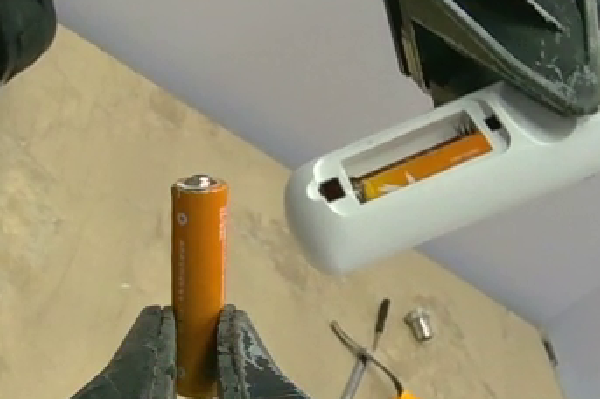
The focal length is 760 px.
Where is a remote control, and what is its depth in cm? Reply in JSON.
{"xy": [504, 156], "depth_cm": 23.9}
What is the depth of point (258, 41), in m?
0.772
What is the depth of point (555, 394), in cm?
85.5
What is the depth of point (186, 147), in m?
0.726
